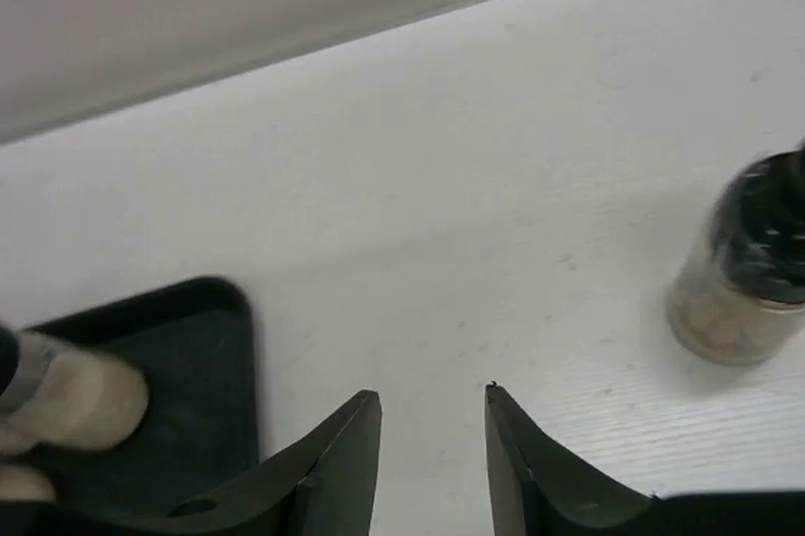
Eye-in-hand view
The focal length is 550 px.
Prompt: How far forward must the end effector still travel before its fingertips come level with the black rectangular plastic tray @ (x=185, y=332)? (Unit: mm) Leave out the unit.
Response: 162

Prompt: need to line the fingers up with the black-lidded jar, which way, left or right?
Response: right

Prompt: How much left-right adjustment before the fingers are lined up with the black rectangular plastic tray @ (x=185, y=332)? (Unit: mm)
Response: left by 176

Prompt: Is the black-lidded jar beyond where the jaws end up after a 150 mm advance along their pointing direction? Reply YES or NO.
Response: NO

